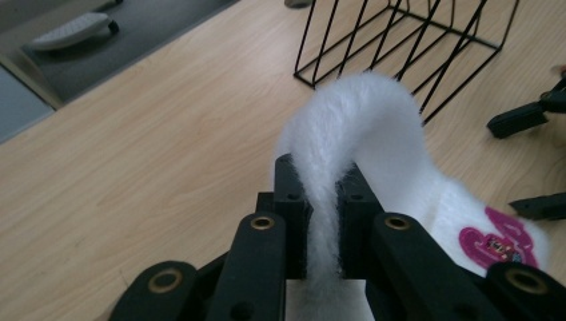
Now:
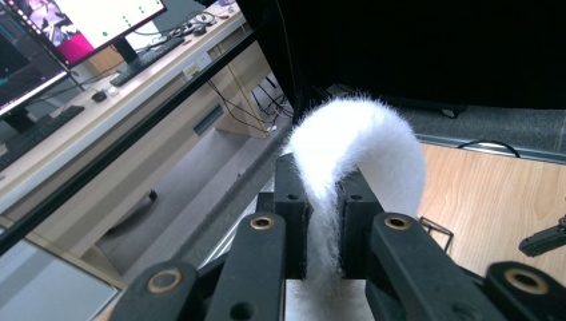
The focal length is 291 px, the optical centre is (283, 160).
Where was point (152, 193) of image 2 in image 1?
[113, 24]
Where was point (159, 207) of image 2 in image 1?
[120, 42]
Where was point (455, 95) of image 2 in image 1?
out of view
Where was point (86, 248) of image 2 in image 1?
[14, 45]
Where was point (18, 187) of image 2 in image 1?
out of view
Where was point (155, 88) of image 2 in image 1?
out of view
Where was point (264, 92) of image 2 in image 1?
out of view
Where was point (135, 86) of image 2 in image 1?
out of view
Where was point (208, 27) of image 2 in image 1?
out of view
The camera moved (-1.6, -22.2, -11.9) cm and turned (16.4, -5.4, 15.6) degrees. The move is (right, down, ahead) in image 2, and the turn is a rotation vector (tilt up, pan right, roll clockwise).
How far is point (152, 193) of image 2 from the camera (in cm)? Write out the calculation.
In image 1: (113, 24)
Lens distortion: small
With the camera's turn undone = (113, 24) rotated by (-16.4, 5.4, -15.6) degrees = (141, 159)
Shift in y = 159 − 193 = -34 px
Pixels from centre = 159 − 160 = -1 px
Depth = (focal length × move down − pixels from centre × move ahead) / shift = (291 × (-22.2) − (-1) × (-11.9)) / (-34) = (-6460.2 − 11.9) / (-34) = -6472.1 / (-34) = 190.4 cm
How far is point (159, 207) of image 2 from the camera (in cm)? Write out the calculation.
In image 1: (120, 42)
Lens distortion: small
With the camera's turn undone = (120, 42) rotated by (-16.4, 5.4, -15.6) degrees = (149, 172)
Shift in y = 172 − 207 = -35 px
Pixels from centre = 172 − 160 = 12 px
Depth = (focal length × move down − pixels from centre × move ahead) / shift = (291 × (-22.2) − 12 × (-11.9)) / (-35) = (-6460.2 − (-142.8)) / (-35) = -6317.4 / (-35) = 180.5 cm
